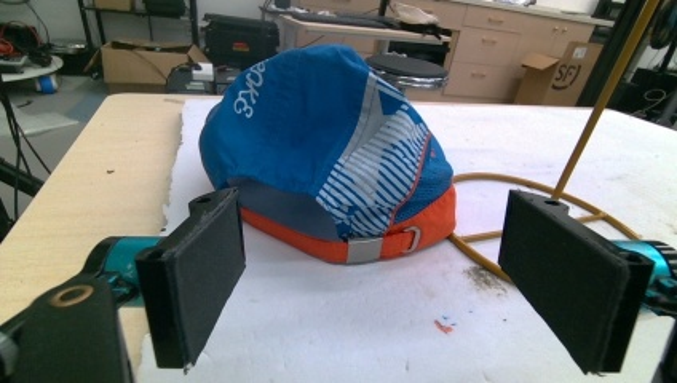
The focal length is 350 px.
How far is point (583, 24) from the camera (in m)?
2.978
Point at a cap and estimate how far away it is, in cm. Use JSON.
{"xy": [328, 150], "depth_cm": 19.5}
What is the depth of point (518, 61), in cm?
300.5
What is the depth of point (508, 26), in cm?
282.5
